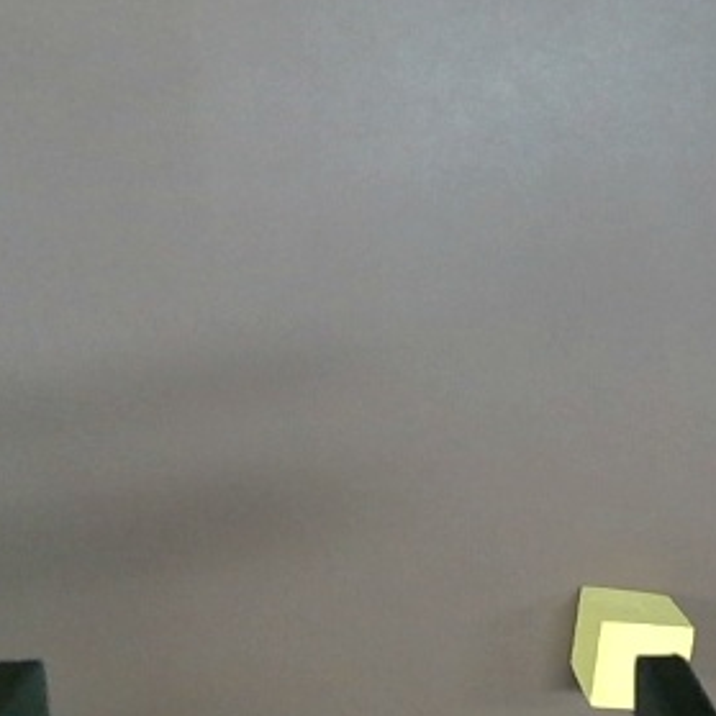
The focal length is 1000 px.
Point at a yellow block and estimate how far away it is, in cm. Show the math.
Position in the image: (622, 627)
Endpoints: (624, 710), (639, 593)
Apparent size = √((639 - 624)² + (710 - 593)²) = 118 px
Physical size ≈ 7.6 cm
Depth = focal length × physical size / apparent size = 1000 × 7.6 / 118 = 64.4 cm
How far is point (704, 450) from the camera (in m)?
0.68
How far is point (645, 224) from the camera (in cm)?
66.3
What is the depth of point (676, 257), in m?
0.67
